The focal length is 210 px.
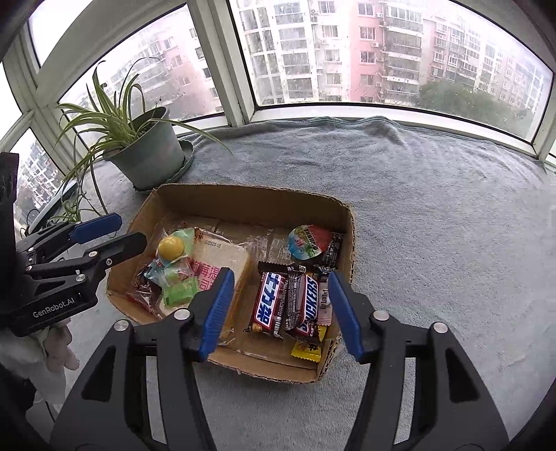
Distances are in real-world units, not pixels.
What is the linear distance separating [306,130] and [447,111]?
34.5cm

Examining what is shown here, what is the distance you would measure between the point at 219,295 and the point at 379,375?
0.07 metres

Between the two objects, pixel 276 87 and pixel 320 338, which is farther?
pixel 276 87

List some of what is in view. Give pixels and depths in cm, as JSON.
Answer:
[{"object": "shallow cardboard box", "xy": [243, 198], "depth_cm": 24.2}, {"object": "potted spider plant", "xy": [146, 153], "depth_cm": 29.3}, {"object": "green candy", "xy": [179, 291], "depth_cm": 19.3}, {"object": "grey towel", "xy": [434, 215], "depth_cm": 23.7}, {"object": "yellow-topped lollipop", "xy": [171, 247], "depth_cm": 20.4}, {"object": "round jelly cup", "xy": [308, 241], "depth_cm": 22.1}]

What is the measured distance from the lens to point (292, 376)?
0.14 meters

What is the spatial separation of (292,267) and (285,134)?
0.27 m

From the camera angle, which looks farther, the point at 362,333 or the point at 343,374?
the point at 343,374

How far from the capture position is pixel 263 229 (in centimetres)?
26.4

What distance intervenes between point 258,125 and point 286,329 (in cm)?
36.8

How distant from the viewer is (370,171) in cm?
29.9

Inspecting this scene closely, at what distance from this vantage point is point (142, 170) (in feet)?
1.03

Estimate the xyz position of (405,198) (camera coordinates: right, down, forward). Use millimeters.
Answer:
(176, -29, 261)

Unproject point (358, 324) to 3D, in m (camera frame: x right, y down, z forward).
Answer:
(0.031, 0.041, 0.071)

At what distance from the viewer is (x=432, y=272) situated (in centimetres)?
19.8

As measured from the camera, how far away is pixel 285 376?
0.13 meters

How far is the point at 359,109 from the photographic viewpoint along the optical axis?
0.38 meters

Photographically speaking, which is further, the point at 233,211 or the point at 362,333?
the point at 233,211

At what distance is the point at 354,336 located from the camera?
0.07 m
